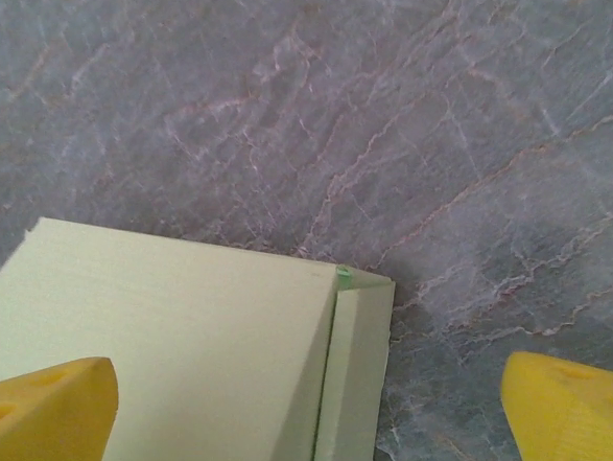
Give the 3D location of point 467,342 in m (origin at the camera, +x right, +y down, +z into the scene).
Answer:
(0.052, 0.036, 0.132)

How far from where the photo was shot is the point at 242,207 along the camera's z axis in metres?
0.175

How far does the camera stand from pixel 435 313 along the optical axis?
13.7cm

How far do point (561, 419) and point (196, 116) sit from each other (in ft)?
0.577

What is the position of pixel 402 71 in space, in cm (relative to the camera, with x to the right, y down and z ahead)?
(3.5, -5.8, 14.7)

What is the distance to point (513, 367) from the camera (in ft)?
0.296

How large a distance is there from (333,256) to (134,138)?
0.418 feet

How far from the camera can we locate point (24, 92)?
10.25 inches

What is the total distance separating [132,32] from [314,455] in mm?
220

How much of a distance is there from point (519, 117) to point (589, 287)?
0.182 ft

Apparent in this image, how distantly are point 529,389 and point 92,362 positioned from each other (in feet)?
0.301

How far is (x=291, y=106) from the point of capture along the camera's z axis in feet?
0.550

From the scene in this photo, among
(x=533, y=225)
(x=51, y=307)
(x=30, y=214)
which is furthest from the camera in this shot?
(x=30, y=214)

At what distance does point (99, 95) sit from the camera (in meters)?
0.225

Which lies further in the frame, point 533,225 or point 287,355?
point 533,225

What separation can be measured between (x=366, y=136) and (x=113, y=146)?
0.142 meters

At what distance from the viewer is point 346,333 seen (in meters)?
0.108

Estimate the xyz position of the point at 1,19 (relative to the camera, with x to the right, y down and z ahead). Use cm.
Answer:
(-21.4, -14.8, 28.0)

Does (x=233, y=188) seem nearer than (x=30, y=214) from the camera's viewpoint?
Yes

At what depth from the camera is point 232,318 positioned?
11.5 centimetres

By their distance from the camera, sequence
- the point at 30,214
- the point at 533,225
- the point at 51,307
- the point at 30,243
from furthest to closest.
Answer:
the point at 30,214 > the point at 30,243 > the point at 51,307 > the point at 533,225

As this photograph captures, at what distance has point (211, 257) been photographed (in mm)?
128

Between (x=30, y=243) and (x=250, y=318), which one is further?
(x=30, y=243)
